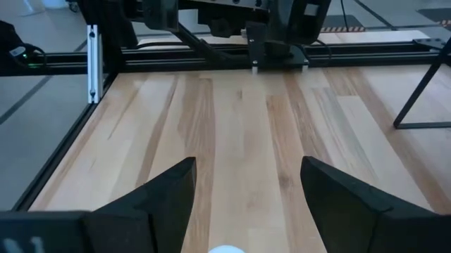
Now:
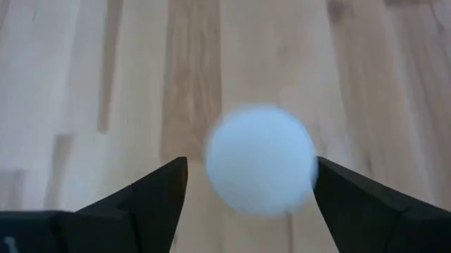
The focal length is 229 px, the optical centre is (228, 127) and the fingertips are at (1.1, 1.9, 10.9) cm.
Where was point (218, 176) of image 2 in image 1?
out of view
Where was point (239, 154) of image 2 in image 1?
out of view
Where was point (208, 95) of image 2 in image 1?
[201, 230]
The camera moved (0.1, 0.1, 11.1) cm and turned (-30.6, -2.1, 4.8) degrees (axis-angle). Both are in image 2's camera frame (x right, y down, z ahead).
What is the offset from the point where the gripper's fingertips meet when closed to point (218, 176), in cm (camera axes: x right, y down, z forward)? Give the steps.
In image 1: out of view, so can't triangulate
Depth ≈ 9.3 cm
Right of the camera = (x − centre x) × depth ÷ focal length = (218 − 228) × 9.3 ÷ 229 = -0.4 cm
Down from the camera = (y − centre y) × depth ÷ focal length = (176 − 127) × 9.3 ÷ 229 = 2.0 cm
Offset = (right, down, depth) − fingertips = (-0.4, 2.0, 9.3) − (1.1, 1.9, 10.9) = (-1.5, 0.1, -1.6) cm
If I closed now, would that point be between the fingertips? yes
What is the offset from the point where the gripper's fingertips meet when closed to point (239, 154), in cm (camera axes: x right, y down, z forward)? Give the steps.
In image 1: out of view, so can't triangulate
Depth ≈ 9.4 cm
Right of the camera = (x − centre x) × depth ÷ focal length = (239 − 228) × 9.4 ÷ 229 = 0.5 cm
Down from the camera = (y − centre y) × depth ÷ focal length = (154 − 127) × 9.4 ÷ 229 = 1.1 cm
Offset = (right, down, depth) − fingertips = (0.5, 1.1, 9.4) − (1.1, 1.9, 10.9) = (-0.6, -0.8, -1.5) cm
If I closed now, would that point be between the fingertips? maybe
